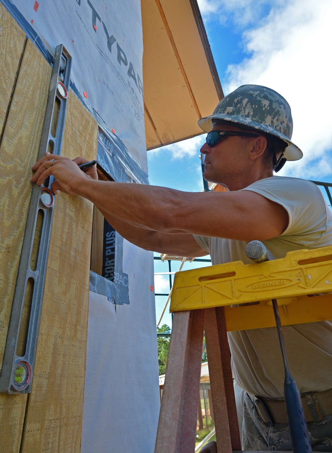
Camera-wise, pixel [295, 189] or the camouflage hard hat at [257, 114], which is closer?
pixel [295, 189]
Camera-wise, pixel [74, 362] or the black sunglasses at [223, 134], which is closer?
pixel [74, 362]
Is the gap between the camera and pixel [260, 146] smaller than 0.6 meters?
no
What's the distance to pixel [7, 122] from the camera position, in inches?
about 31.9 inches
